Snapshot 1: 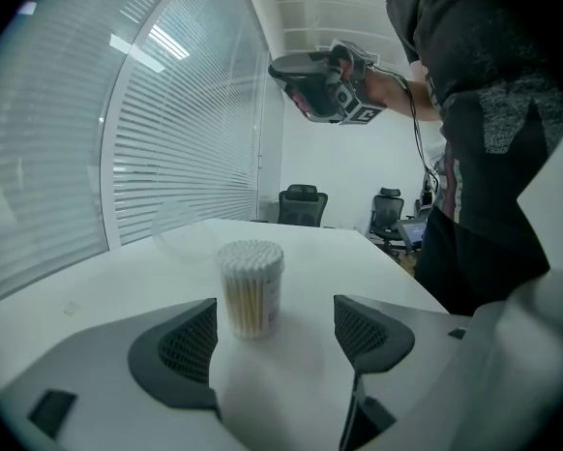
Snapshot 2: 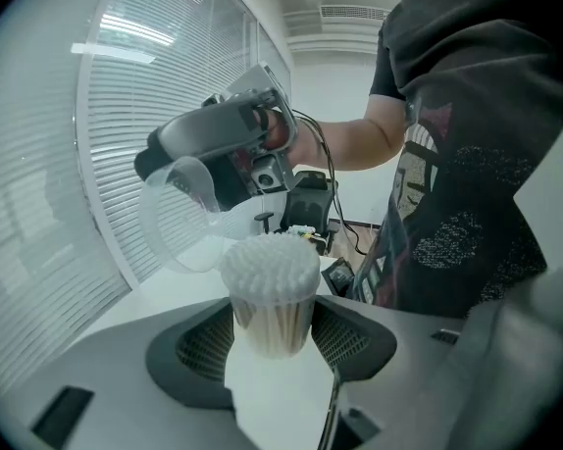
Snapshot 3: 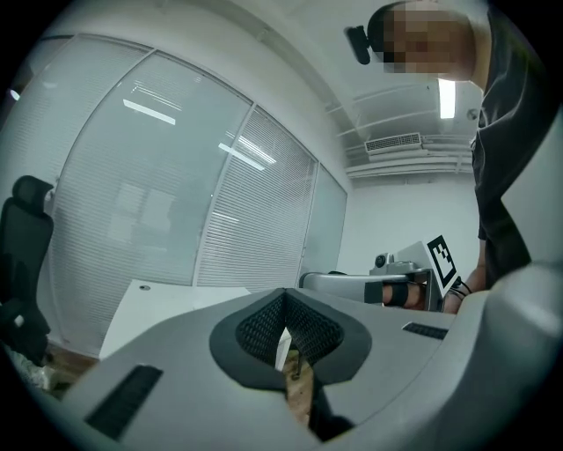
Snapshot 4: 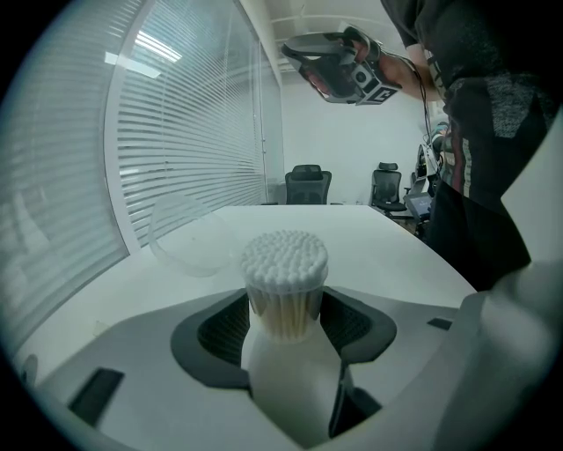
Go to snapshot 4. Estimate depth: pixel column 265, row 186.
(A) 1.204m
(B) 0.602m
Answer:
A
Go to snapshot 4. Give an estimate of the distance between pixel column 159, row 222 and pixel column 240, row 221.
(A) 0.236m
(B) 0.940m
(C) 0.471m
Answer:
A
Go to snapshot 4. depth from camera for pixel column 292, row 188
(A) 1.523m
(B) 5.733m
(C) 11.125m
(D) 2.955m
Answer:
A
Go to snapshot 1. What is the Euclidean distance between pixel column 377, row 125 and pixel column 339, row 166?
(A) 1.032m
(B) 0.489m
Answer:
A
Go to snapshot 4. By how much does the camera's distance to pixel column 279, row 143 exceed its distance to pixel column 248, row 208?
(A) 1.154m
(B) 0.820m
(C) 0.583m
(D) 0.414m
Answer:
A
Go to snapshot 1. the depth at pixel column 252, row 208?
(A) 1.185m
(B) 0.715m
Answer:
A
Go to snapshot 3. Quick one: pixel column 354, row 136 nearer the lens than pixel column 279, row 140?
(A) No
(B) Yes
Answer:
A
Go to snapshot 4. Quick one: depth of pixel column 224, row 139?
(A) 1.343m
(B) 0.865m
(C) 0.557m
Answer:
C
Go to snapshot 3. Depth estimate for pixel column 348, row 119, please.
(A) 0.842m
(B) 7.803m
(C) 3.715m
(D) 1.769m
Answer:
D
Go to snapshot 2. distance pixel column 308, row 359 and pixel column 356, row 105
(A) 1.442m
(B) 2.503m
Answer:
B
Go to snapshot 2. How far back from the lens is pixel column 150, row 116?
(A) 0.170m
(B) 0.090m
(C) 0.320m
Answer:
C
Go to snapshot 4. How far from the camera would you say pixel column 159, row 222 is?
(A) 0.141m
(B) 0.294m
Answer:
B
